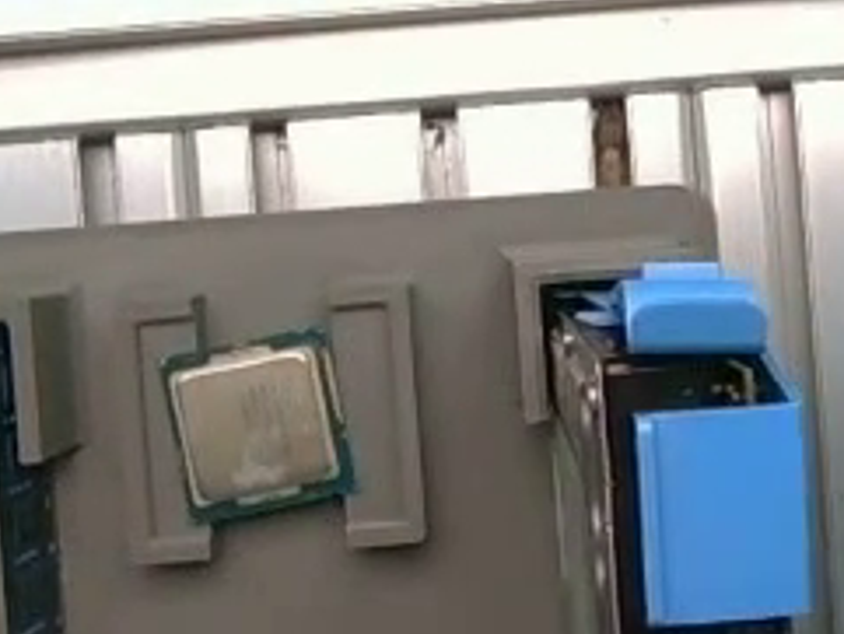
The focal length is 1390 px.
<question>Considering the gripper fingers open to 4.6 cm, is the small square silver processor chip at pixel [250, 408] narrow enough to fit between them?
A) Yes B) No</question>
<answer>A)</answer>
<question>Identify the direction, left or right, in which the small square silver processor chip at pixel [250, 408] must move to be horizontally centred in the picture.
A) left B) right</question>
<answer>B)</answer>
